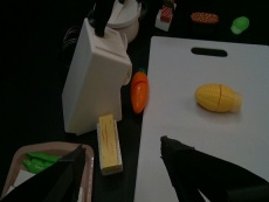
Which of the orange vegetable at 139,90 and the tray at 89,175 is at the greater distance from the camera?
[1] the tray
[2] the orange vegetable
2
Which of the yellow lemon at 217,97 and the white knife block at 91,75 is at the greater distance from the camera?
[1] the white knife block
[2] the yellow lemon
2
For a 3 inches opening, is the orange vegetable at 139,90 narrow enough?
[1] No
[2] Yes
2
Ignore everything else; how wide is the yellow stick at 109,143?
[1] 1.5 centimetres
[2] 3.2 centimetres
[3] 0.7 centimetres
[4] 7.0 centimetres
2
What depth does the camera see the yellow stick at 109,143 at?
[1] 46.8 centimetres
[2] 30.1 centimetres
2
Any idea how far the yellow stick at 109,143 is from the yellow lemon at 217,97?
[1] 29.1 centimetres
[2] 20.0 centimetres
2
